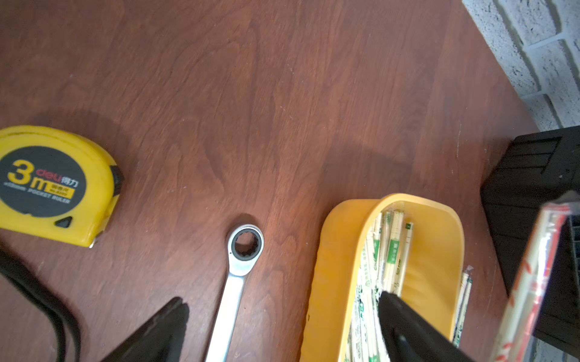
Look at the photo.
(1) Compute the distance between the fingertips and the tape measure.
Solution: 13.1 cm.
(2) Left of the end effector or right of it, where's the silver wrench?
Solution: Left.
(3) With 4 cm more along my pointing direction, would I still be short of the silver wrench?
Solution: Yes.
